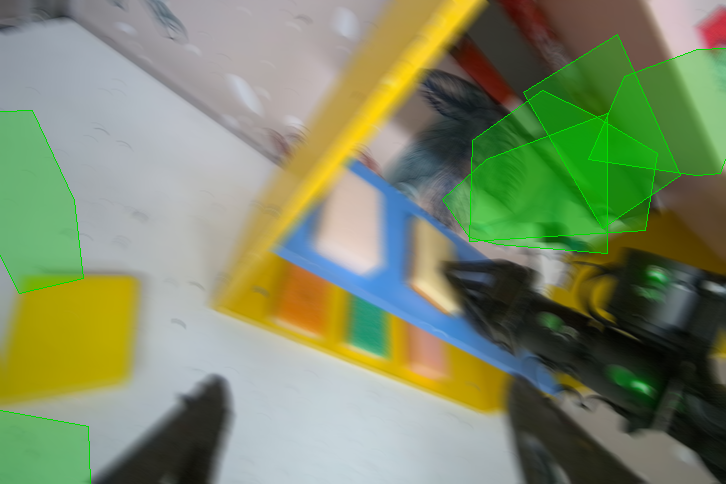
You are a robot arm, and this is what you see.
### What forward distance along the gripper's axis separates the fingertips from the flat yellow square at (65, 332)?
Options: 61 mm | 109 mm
109 mm

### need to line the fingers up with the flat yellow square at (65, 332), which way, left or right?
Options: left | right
left

